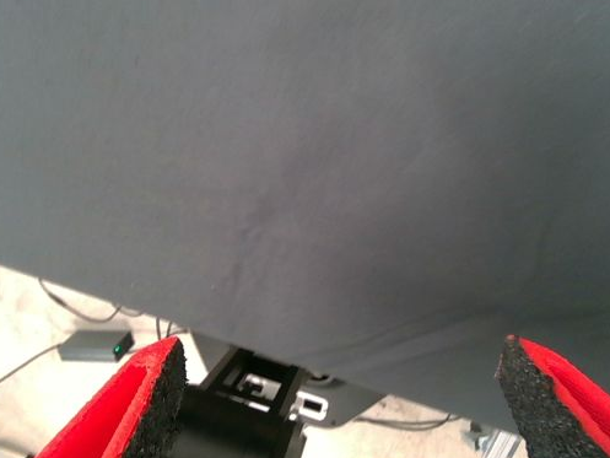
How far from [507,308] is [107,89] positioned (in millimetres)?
189

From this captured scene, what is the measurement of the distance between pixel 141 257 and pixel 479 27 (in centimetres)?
17.3

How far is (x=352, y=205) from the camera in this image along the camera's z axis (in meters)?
0.191

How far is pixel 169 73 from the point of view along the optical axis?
0.613 ft

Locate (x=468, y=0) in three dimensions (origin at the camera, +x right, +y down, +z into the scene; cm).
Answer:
(5.3, -7.4, 15.5)

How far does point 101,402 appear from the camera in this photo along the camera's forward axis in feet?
0.241

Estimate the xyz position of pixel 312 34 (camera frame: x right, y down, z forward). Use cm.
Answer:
(0.3, -6.9, 16.9)

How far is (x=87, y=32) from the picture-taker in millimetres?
188

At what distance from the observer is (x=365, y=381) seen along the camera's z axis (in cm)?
22.5

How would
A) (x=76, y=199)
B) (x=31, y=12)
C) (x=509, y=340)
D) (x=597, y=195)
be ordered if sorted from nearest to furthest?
1. (x=509, y=340)
2. (x=597, y=195)
3. (x=31, y=12)
4. (x=76, y=199)

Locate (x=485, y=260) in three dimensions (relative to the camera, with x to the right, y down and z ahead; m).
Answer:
(0.072, 0.013, 0.188)

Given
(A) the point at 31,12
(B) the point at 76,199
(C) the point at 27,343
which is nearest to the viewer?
(A) the point at 31,12

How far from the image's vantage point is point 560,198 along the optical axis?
172 mm

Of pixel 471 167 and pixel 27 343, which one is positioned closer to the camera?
pixel 471 167

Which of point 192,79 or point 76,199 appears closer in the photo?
point 192,79

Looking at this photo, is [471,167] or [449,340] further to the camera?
[449,340]

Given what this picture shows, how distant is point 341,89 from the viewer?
17.4 cm

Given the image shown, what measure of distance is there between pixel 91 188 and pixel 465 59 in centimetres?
16.8

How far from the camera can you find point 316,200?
194 mm

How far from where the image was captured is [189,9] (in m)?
0.176

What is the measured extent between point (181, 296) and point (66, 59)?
115mm

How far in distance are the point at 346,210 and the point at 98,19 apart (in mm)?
123

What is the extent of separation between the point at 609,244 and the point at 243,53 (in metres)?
0.153
